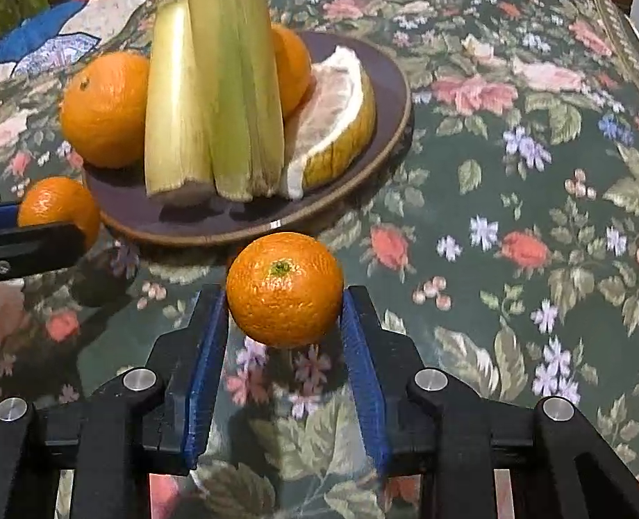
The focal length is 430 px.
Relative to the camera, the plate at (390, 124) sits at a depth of 20 centimeters.
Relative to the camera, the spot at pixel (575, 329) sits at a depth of 15 centimeters.
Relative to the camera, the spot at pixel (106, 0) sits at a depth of 81 centimeters.
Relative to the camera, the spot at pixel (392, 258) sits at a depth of 17 centimeters.
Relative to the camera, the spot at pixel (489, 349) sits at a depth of 15 centimeters.
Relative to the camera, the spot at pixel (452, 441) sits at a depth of 7 centimeters.
